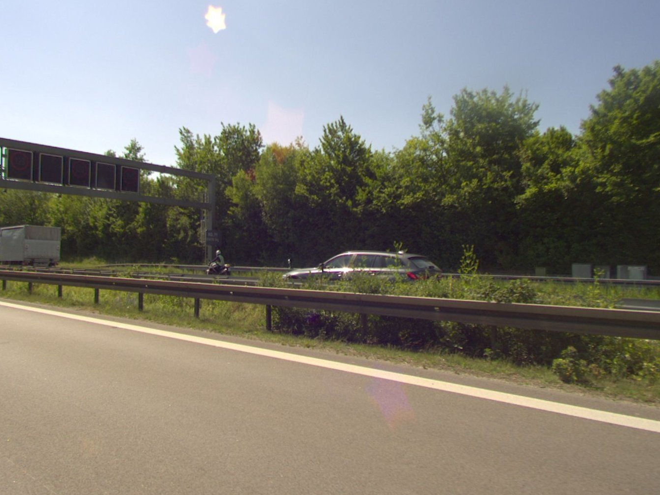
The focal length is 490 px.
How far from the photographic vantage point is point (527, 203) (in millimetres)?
27076

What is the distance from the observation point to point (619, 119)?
1000 inches

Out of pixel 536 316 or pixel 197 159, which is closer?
pixel 536 316

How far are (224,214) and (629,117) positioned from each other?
30.6m

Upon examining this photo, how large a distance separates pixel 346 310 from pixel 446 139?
88.0 ft

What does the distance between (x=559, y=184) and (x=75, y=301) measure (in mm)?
23298

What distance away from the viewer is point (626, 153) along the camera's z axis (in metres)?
24.5

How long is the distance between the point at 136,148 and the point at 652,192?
168 ft

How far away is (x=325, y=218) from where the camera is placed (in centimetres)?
3598

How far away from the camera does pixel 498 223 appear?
29377 mm

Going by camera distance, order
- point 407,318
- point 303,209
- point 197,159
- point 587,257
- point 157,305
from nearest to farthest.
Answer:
point 407,318 → point 157,305 → point 587,257 → point 303,209 → point 197,159

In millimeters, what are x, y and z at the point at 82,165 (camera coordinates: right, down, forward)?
(-16717, -5395, 31568)

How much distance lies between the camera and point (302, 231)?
36607 mm

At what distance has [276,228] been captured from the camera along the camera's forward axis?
37857mm

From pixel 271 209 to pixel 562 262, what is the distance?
67.0 ft

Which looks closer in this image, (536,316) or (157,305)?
(536,316)

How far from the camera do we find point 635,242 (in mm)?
25321

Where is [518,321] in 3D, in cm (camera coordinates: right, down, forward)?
(232, 89, 643)

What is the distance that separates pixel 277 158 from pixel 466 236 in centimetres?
1632

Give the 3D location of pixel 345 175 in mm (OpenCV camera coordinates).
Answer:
(1086, -5103, 36244)

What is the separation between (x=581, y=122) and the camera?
28.9 metres

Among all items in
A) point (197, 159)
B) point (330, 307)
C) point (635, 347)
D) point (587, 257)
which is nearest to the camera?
point (635, 347)

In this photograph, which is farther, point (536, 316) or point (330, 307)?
point (330, 307)
